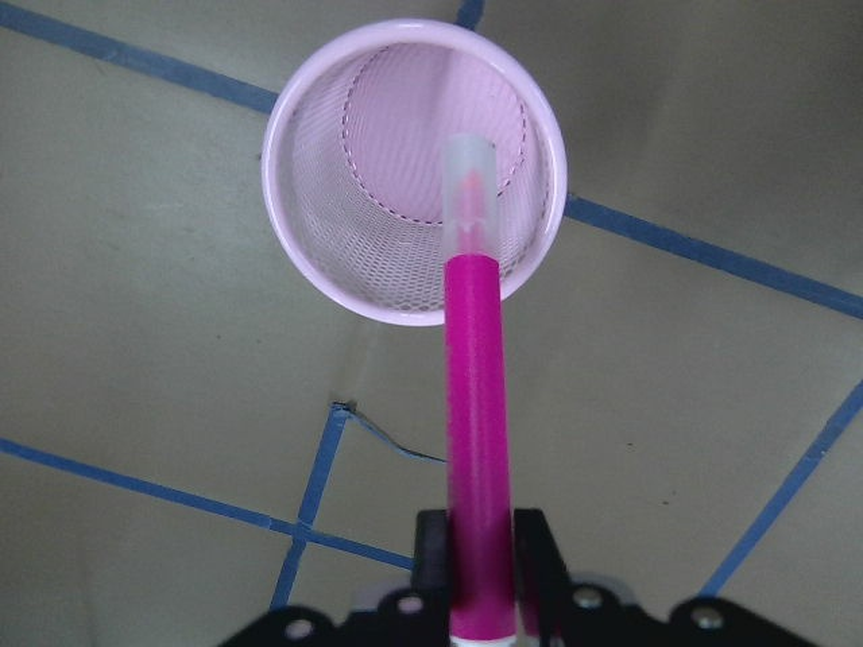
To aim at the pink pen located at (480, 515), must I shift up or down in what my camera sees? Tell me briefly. Up, in its own frame.
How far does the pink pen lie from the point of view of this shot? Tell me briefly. Somewhere near 144mm.
